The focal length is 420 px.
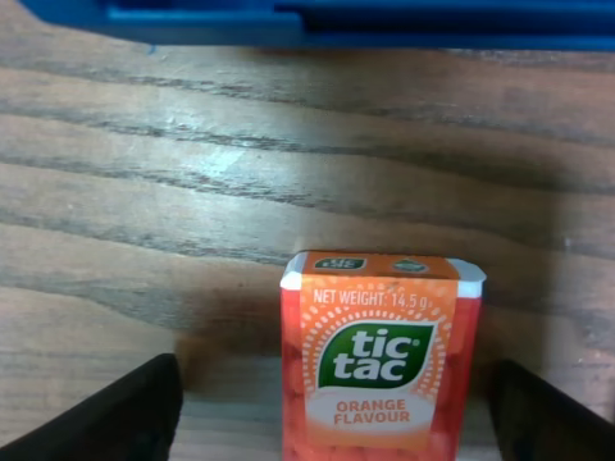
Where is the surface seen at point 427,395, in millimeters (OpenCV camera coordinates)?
(24, 33, 81)

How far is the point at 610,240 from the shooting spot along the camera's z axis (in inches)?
3.40

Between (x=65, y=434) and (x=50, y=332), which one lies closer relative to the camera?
(x=65, y=434)

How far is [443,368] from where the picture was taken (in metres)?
0.079

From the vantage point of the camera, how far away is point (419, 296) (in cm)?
7.6

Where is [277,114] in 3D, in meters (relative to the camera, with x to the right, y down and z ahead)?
(-0.006, -0.024, 0.087)

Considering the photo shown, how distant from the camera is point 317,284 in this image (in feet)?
0.254

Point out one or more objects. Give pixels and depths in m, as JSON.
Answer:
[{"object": "orange mint box", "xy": [382, 372], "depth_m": 0.081}]

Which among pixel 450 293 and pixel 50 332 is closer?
pixel 450 293

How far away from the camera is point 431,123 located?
85 millimetres

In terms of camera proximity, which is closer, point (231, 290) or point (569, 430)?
point (569, 430)

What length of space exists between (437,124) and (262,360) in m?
0.066

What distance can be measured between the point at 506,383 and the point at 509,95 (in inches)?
2.33

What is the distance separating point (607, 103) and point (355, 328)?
6.8 cm

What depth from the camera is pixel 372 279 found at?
0.076 meters

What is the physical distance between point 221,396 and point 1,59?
0.088 m

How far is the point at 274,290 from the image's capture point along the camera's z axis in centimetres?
9.5

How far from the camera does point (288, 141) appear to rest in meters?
0.088
